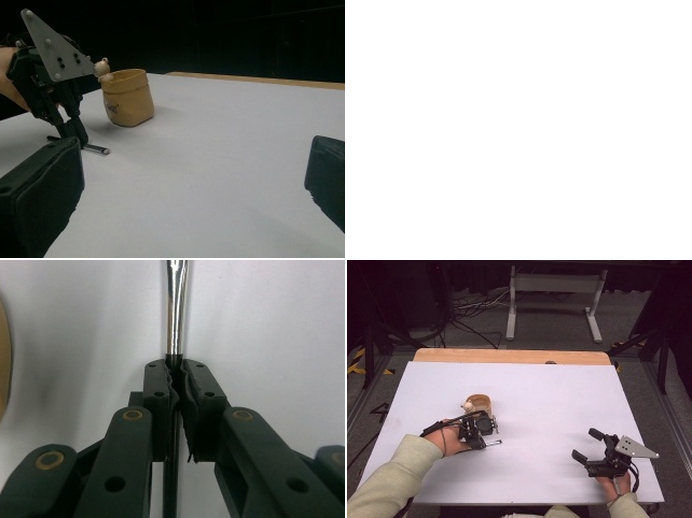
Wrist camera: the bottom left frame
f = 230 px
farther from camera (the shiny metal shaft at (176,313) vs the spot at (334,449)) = shiny metal shaft at (176,313)
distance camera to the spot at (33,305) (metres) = 0.097
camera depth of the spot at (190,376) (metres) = 0.090
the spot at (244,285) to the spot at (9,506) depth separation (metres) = 0.055
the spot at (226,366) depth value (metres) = 0.108
